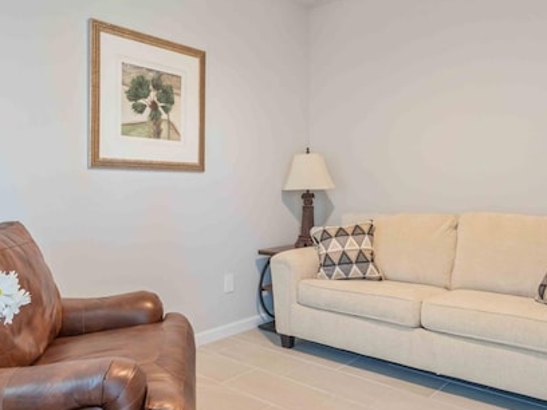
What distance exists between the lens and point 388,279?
3.10 m

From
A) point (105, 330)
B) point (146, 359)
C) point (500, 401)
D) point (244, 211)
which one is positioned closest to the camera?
point (146, 359)

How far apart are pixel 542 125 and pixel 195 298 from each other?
242 centimetres

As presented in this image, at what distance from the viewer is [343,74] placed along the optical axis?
3.76 meters

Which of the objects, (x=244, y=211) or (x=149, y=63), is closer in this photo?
(x=149, y=63)

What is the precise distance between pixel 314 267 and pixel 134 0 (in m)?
1.95

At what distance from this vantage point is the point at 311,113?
156 inches

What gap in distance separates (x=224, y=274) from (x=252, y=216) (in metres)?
0.48

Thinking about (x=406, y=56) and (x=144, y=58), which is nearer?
(x=144, y=58)

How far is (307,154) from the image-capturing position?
142 inches

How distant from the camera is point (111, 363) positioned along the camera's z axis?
128 centimetres

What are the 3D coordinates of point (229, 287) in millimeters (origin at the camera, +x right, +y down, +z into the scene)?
(-305, 574, 3370)

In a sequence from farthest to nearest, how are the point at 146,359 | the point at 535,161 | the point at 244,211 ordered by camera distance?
1. the point at 244,211
2. the point at 535,161
3. the point at 146,359

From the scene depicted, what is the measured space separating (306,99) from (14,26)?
91.3 inches

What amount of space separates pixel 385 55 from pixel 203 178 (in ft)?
5.44

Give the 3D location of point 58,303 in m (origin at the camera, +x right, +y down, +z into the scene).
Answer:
(-0.88, 0.40, 1.97)

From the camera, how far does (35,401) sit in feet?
4.00

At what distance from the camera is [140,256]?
2.80 metres

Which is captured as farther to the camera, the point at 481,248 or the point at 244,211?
the point at 244,211

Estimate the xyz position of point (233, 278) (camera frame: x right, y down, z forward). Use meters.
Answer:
(-0.28, 0.51, 3.40)

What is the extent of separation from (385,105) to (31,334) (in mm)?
2786

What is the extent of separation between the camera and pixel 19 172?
7.39 ft

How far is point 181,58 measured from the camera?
2.95 m
